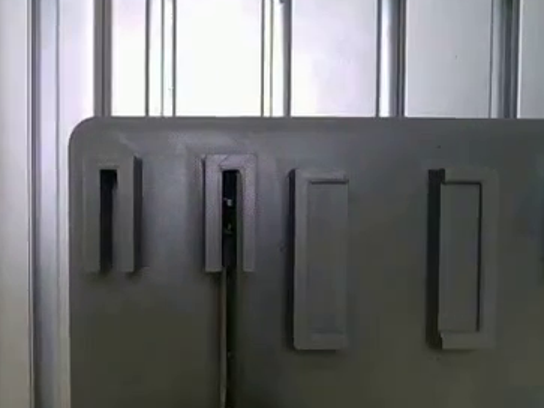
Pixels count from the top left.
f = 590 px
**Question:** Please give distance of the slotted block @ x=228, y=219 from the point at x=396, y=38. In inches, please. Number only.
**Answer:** 3.5

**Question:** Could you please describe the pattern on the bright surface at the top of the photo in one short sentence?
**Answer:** It has dark vertical lines running down it.

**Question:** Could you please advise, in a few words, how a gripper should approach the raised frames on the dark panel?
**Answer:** Slowly, avoiding bumping the raised edges.

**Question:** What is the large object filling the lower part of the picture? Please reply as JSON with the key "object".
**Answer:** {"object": "gray panel with raised rectangular frames"}

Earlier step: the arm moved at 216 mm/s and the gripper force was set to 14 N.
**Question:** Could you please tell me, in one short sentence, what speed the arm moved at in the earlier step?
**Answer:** The arm moved at 216 mm/s.

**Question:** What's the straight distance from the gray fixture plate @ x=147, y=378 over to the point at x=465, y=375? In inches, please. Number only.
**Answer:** 4.2

